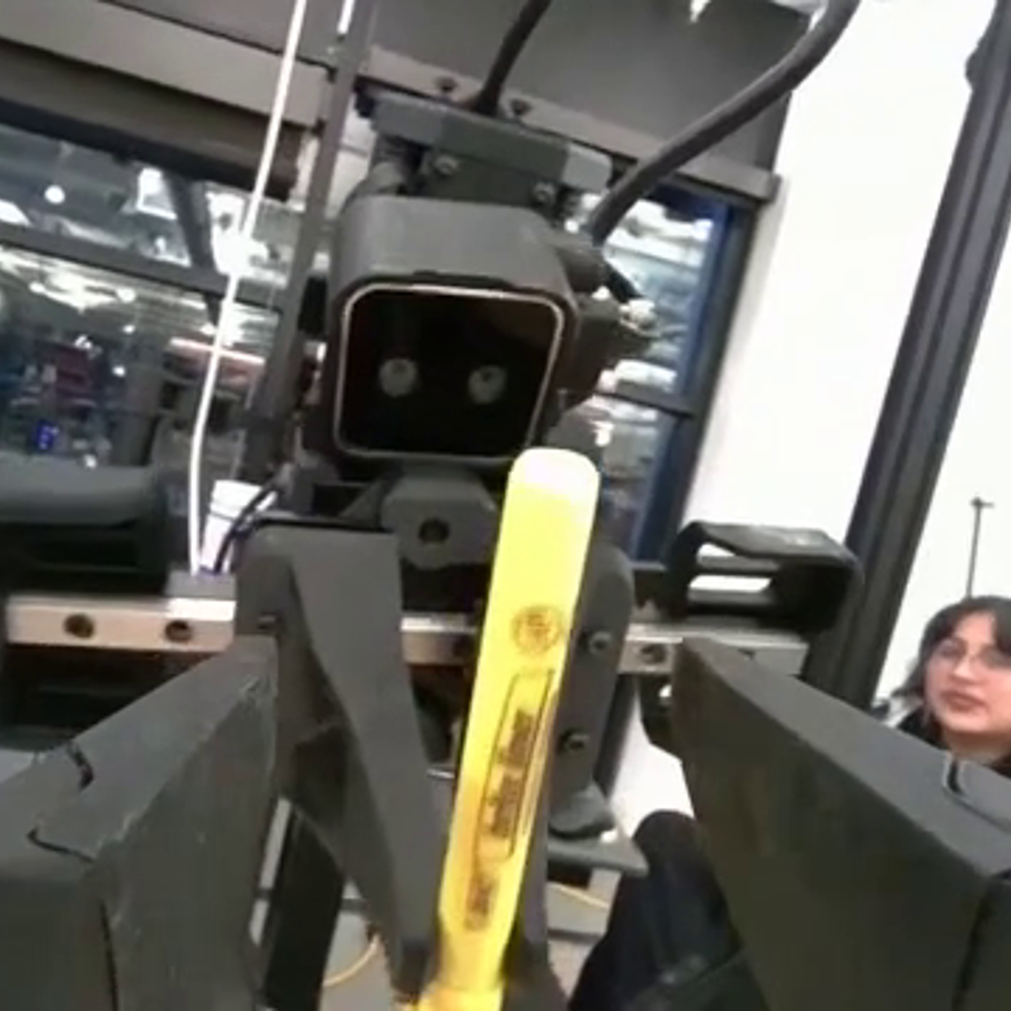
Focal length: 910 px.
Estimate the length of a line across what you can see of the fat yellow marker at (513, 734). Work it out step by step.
True size ≈ 1.1 cm
Edges: (467, 725), (549, 741)
Apparent size = √((549 - 467)² + (741 - 725)²) = 84 px
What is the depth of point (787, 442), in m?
3.135
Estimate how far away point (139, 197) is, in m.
3.041
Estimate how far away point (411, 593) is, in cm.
20.6
